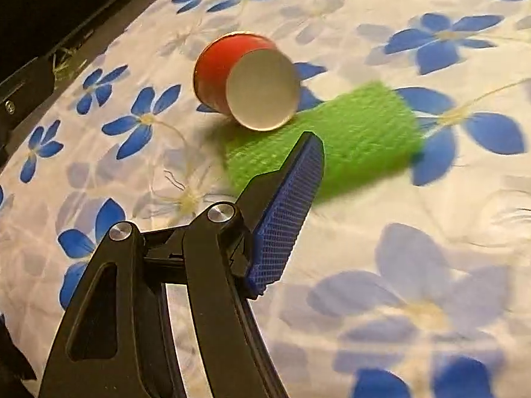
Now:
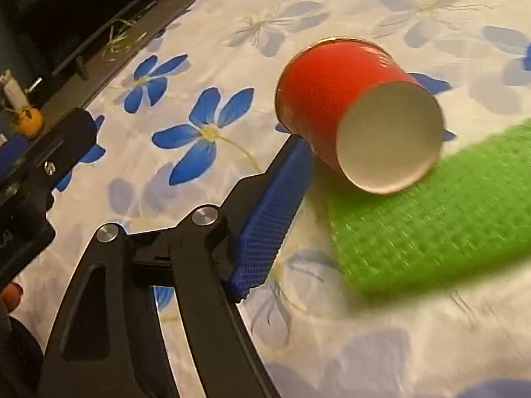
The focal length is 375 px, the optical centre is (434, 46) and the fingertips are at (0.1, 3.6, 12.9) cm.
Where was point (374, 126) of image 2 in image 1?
[251, 83]
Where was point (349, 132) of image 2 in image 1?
[233, 88]
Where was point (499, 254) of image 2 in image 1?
[342, 173]
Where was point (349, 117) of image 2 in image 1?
[232, 77]
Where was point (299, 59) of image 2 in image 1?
[206, 51]
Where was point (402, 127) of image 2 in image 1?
[270, 84]
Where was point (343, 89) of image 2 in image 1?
[229, 58]
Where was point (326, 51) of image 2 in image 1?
[223, 39]
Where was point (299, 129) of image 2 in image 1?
[206, 93]
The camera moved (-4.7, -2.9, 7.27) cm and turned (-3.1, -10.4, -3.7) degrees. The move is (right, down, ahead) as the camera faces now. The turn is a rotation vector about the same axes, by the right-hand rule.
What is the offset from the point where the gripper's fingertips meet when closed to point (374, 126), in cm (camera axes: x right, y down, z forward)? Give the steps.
Same point in image 1: (251, 83)
Lens distortion: noticeable, but triangulation still works here
Corrected for the turn = (251, 83) rotated by (3.1, 10.4, 3.7) degrees = (328, 52)
Parallax in y = 52 - 126 = -74 px
Pixels from centre = 52 - 46 = 6 px
Depth = (focal length * move down - pixels from centre * move ahead) / parallax = (375 * (-2.9) - 6 * 7.27) / (-74) = (-1087.5 - 43.62) / (-74) = -1131.12 / (-74) = 15.3 cm
Right of the camera = (x - centre x) * depth / focal length = (374 - 434) * 15.3 / 375 = -2.4 cm
Down from the camera = (y - centre y) * depth / focal length = (126 - 46) * 15.3 / 375 = 3.3 cm
Offset = (right, down, depth) - fingertips = (-2.4, 3.3, 15.3) - (0.1, 3.6, 12.9) = (-2.5, -0.3, 2.4) cm
Would the fingertips close on that exact spot? no
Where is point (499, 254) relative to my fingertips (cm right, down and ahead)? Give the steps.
Same point in image 1: (342, 173)
Lens distortion: too large to triangulate
Depth: about 13.8 cm
Right of the camera: about 2.7 cm
Down from the camera: about 8.8 cm
Offset = (right, down, depth) - fingertips = (2.7, 8.8, 13.8) - (0.1, 3.6, 12.9) = (2.6, 5.2, 0.9) cm
Would the fingertips close on that exact spot? no
